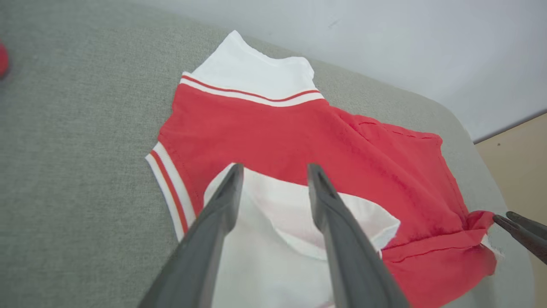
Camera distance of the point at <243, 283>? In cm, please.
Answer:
13.3 cm
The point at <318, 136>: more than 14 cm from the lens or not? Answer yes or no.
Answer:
Yes
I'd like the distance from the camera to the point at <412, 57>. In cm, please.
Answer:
54.8 cm
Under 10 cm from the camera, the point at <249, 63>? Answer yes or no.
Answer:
No
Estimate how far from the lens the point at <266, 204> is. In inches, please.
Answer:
6.4 in
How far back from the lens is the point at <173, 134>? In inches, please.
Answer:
6.3 in
